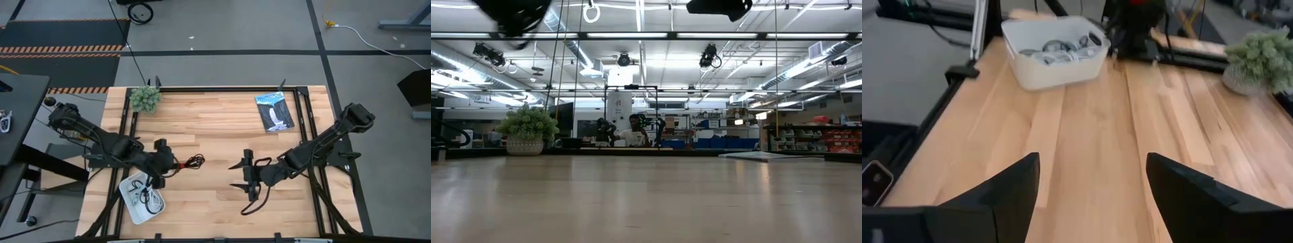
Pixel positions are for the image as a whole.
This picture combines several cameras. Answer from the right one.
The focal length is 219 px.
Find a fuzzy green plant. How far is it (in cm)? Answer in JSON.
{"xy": [1262, 57], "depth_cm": 44.5}
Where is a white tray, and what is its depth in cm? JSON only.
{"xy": [1054, 71], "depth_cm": 40.6}
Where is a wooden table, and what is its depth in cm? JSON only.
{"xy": [1084, 121], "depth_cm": 39.8}
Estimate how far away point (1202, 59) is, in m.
0.593
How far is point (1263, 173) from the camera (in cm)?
37.5
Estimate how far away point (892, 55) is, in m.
1.722
